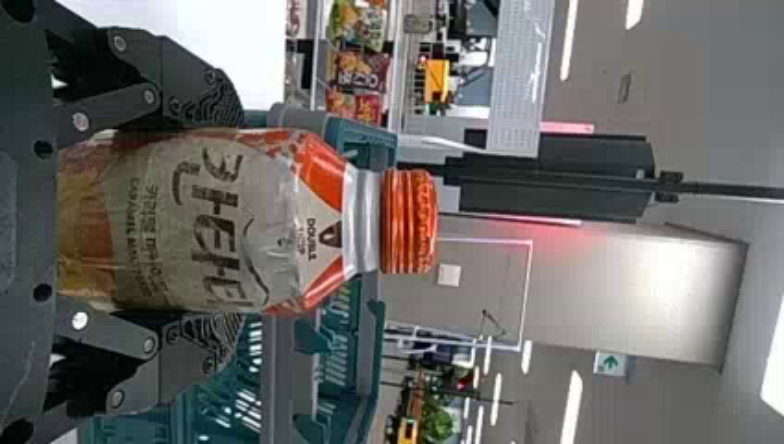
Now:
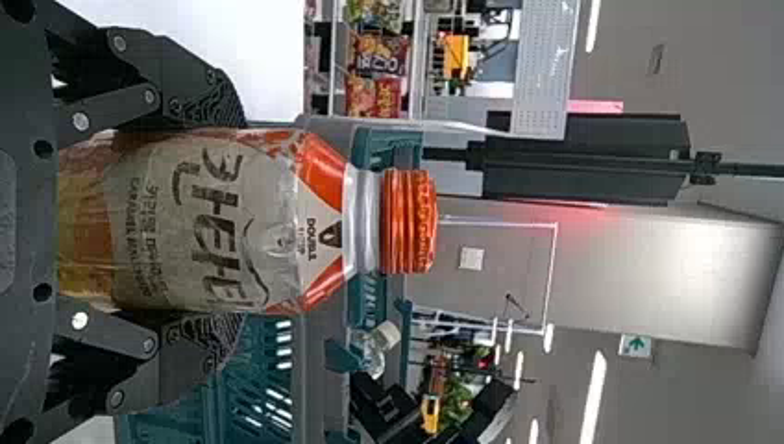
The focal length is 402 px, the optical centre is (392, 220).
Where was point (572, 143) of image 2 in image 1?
[545, 160]
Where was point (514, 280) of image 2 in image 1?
[491, 296]
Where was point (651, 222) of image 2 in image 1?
[622, 240]
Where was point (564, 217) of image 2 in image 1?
[539, 234]
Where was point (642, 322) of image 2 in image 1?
[615, 338]
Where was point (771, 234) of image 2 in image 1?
[732, 252]
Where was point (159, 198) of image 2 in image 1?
moved
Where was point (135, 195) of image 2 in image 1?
moved
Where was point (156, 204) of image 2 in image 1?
moved
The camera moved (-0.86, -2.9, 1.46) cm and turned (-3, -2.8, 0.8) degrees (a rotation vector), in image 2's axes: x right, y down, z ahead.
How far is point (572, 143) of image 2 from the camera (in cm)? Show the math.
Match in image 1: (545, 160)
Lens distortion: small
With the camera's turn undone = (545, 160) rotated by (3, 2.8, -0.8) degrees = (568, 134)
Parallax in y = 134 - 143 = -9 px, too small to triangulate
Estimated depth ≈ 139.8 cm
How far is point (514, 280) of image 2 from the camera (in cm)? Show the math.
Match in image 1: (491, 296)
Lens distortion: small
With the camera's turn undone = (491, 296) rotated by (3, 2.8, -0.8) degrees = (512, 274)
Parallax in y = 274 - 280 = -6 px, too small to triangulate
Estimated depth ≈ 209.4 cm
